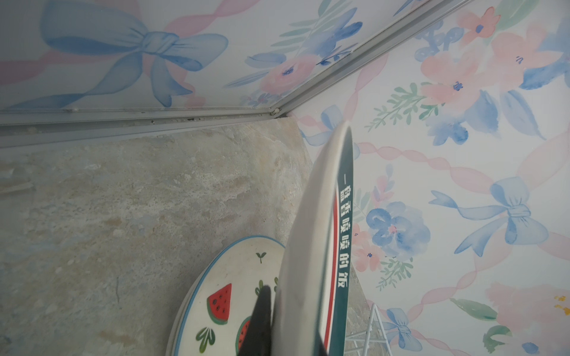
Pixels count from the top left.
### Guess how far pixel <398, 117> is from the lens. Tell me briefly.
About 45.3 centimetres from the camera.

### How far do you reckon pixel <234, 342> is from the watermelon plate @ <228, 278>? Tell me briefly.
About 6.0 centimetres.

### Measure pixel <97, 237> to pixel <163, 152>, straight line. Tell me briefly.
~9.9 centimetres

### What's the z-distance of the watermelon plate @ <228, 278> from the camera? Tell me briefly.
It's about 22.3 centimetres away.

